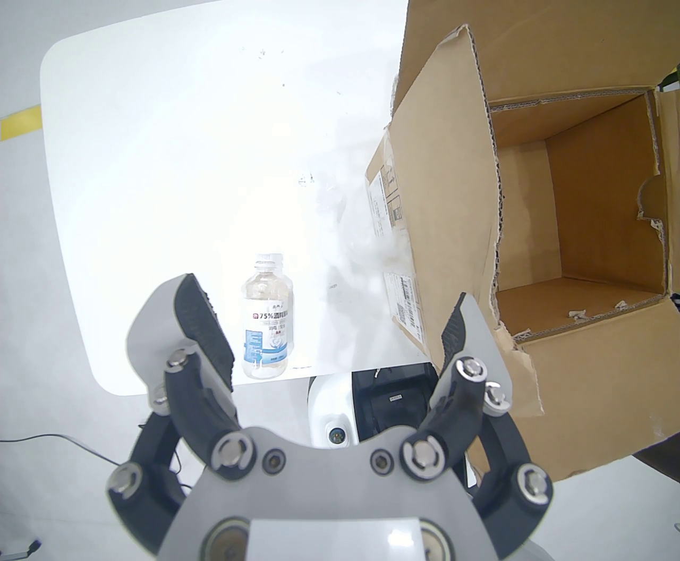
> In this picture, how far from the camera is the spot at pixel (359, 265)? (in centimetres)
Approximately 40.5 cm.
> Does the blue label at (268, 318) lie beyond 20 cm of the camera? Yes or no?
Yes.
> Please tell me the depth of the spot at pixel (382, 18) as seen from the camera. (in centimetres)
Approximately 35.0 cm.
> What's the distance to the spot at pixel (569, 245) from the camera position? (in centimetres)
Approximately 36.2 cm.
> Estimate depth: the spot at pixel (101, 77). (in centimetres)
Approximately 34.6 cm.
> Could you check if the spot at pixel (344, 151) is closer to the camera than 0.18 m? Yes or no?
No.
